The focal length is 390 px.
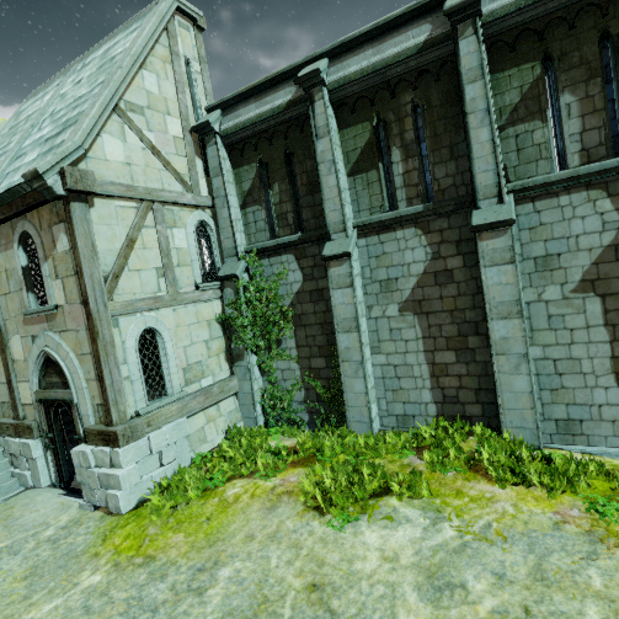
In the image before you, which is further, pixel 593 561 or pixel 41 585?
pixel 41 585

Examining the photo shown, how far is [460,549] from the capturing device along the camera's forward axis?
5.68 m

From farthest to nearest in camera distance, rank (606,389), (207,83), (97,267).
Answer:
(207,83)
(97,267)
(606,389)

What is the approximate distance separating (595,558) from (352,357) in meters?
6.02

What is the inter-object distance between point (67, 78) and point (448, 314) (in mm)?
14447

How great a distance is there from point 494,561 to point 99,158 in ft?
35.9

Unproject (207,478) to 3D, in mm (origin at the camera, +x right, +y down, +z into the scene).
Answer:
(-2377, 3933, 9339)

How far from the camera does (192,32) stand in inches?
492

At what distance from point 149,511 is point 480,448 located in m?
7.18

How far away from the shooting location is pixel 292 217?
1139 centimetres

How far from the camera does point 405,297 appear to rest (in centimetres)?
987

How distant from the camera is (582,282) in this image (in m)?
7.97

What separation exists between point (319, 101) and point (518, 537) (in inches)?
395

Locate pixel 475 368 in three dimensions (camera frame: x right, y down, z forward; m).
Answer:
(3.88, 1.36, 9.12)

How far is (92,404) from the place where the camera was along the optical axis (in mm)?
9381

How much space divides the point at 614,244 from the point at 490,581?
21.6 feet

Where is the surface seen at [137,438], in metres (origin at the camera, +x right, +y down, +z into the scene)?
(-3.89, 2.91, 9.04)

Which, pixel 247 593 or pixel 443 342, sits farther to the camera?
pixel 443 342

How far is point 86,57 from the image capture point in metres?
13.5

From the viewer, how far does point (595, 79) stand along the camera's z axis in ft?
24.8

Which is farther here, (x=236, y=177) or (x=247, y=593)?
(x=236, y=177)

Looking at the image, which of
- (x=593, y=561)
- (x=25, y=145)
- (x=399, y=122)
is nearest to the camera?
(x=593, y=561)

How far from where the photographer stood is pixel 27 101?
605 inches
